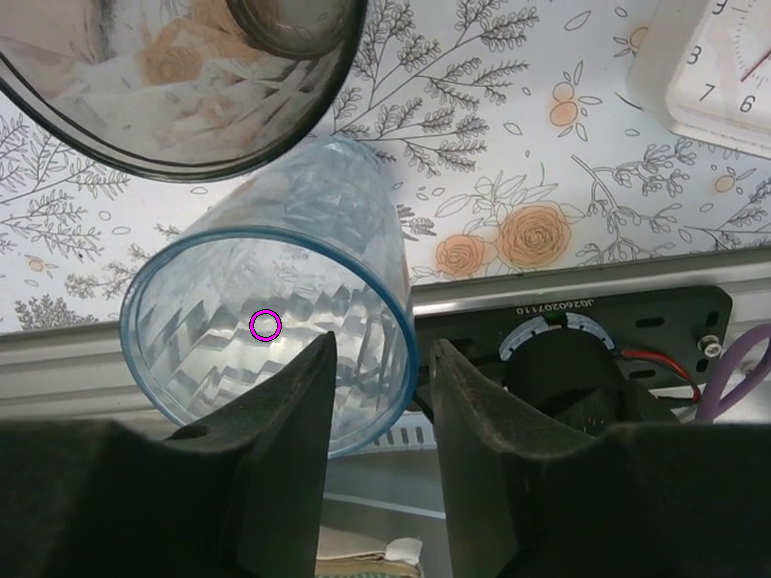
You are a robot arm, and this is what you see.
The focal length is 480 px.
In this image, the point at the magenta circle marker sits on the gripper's left.
